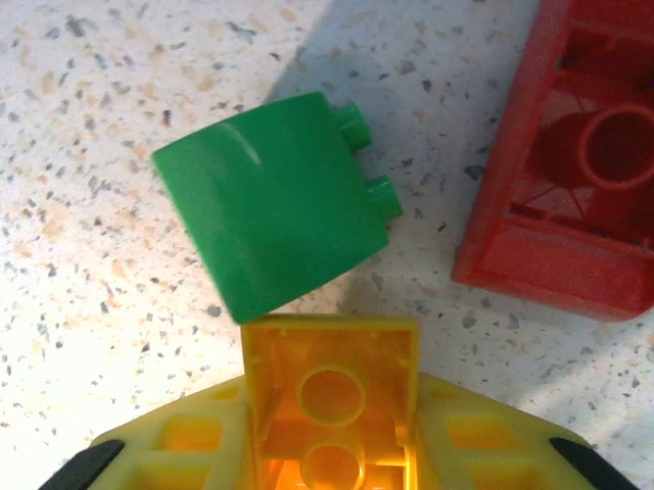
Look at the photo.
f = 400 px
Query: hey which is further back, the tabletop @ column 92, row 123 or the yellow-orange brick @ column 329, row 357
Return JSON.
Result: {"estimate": "tabletop"}
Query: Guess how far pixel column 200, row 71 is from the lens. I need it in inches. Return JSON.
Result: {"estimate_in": 3.6}
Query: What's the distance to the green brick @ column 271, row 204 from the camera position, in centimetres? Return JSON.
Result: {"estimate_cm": 6.6}
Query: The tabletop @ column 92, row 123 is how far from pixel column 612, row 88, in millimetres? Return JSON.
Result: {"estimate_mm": 112}
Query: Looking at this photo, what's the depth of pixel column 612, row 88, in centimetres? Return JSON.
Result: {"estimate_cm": 7.3}
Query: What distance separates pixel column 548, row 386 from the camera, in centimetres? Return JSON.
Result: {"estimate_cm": 9.4}
